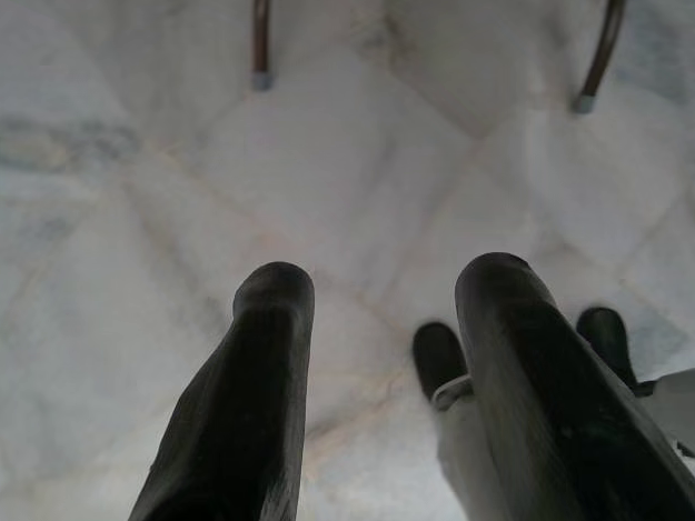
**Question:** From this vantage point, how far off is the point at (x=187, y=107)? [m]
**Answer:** 0.656

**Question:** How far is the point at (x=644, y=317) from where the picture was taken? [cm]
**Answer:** 63.7

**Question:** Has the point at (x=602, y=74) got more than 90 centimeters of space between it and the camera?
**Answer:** nope

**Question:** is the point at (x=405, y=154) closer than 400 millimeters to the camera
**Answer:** nope

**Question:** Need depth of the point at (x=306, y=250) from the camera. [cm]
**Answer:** 65.1

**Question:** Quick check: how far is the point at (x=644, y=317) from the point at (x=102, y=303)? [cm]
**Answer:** 78.9

